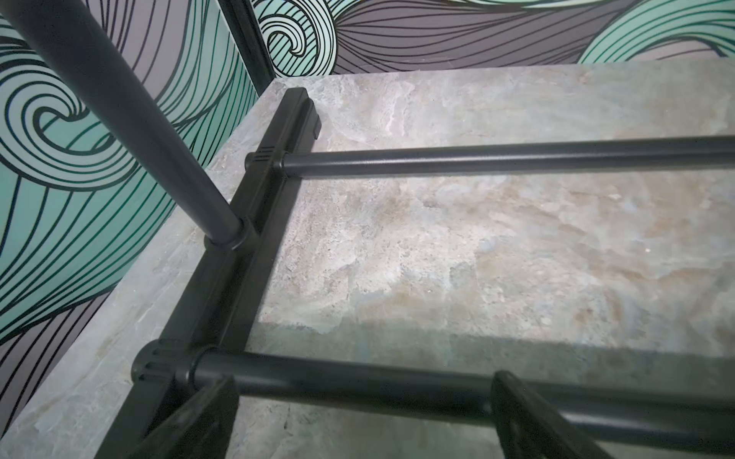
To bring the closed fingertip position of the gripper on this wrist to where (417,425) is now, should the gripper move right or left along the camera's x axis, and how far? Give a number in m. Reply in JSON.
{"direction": "right", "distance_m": 0.031}

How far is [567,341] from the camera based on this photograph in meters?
0.16

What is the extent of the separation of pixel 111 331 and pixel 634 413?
34.1cm

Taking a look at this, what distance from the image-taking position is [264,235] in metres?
0.20

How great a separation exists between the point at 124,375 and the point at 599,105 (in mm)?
511

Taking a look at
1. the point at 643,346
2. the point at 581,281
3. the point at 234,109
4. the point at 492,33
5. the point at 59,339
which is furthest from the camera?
the point at 234,109

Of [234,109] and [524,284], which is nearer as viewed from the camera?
[524,284]

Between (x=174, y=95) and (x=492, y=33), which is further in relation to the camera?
(x=492, y=33)

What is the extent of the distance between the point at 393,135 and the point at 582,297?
230mm

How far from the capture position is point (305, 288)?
0.674 feet

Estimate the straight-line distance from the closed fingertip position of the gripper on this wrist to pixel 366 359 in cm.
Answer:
8.1

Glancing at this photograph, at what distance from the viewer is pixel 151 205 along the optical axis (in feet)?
0.92

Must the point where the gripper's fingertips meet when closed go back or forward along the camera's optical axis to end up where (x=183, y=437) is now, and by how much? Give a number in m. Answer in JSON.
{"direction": "back", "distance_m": 0.030}

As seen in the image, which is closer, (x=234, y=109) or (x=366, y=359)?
(x=366, y=359)

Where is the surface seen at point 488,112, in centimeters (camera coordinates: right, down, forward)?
(15.2, -13.8, 31.1)

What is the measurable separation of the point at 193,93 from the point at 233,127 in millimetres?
67

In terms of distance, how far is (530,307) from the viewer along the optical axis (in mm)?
176

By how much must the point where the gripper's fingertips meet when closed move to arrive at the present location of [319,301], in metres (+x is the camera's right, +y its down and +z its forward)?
(-0.033, -0.002, 0.103)

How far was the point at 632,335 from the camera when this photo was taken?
0.523 feet

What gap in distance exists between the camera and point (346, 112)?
35.6 centimetres

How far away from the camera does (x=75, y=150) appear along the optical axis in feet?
0.72

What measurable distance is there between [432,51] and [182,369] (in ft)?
1.43

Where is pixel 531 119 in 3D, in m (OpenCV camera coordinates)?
(0.192, -0.122, 0.292)

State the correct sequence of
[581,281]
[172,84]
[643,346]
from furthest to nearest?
[172,84] > [581,281] > [643,346]

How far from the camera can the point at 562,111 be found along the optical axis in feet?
0.96

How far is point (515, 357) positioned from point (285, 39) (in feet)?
1.58

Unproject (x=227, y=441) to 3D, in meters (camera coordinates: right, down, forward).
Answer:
(-0.045, 0.065, 0.086)
